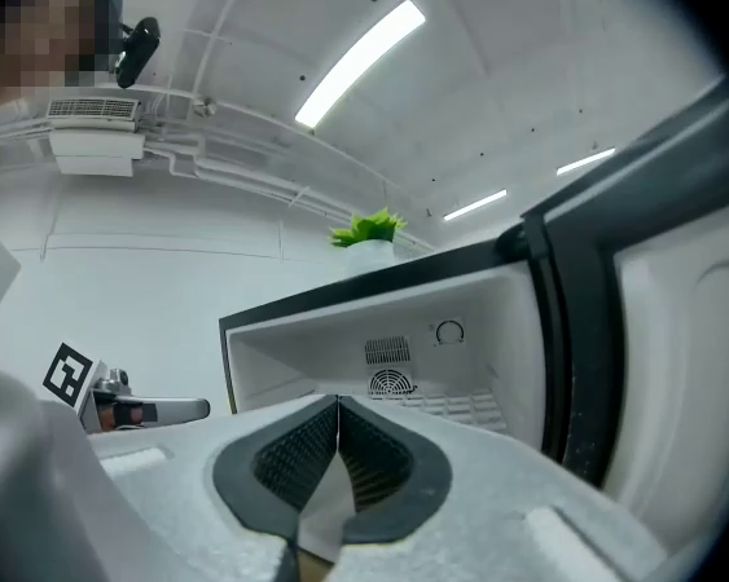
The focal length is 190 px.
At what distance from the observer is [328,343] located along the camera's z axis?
1.414 feet

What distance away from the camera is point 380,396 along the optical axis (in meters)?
0.363

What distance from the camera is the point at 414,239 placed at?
3961 mm

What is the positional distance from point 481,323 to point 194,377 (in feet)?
7.270

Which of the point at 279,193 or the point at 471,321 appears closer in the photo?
the point at 471,321

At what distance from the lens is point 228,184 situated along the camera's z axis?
161.5cm

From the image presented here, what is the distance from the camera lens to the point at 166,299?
132.8 cm

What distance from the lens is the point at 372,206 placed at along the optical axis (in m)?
3.411

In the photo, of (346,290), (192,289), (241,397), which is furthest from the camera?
(192,289)

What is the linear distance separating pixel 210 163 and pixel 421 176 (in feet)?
11.147

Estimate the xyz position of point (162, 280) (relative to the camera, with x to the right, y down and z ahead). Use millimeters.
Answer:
(-1942, -137, 1329)

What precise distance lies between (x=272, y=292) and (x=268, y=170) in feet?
5.269

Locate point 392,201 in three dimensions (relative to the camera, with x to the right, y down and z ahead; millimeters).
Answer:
(583, -1784, 3722)

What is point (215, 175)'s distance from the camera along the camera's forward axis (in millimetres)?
1470

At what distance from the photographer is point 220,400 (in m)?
1.456

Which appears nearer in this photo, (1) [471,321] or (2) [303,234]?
(1) [471,321]

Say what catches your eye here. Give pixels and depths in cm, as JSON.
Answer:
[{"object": "shelf", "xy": [462, 400], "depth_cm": 28.4}]

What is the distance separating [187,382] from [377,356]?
6.696 ft
